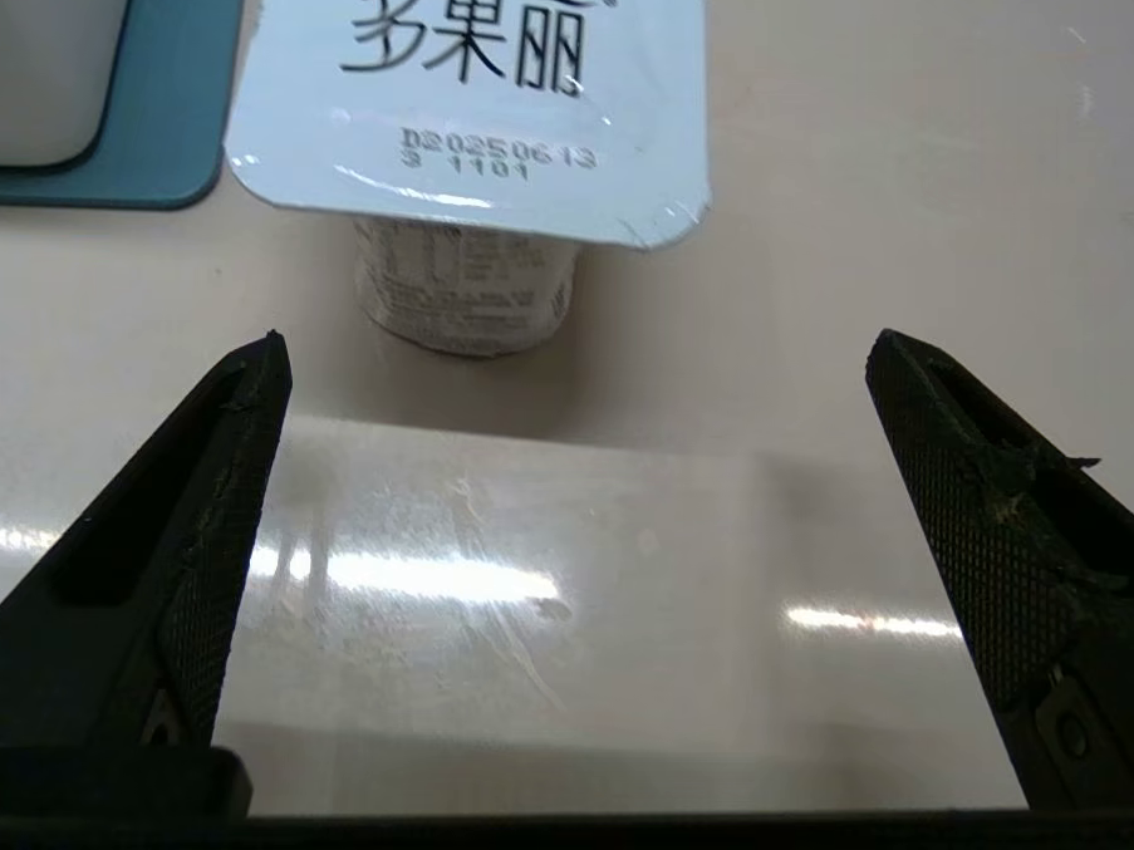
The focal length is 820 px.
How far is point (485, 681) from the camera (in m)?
0.143
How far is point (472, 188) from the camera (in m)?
0.114
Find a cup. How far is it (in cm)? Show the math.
Location: (470, 108)
Edges: (226, 151), (707, 151)
Span in pixels = 707 - 226 = 481 px
Physical span ~ 6.8 cm
Depth = focal length * physical span / span in pixels = 820 * 6.8 / 481 = 11.6 cm
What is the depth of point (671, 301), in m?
0.175
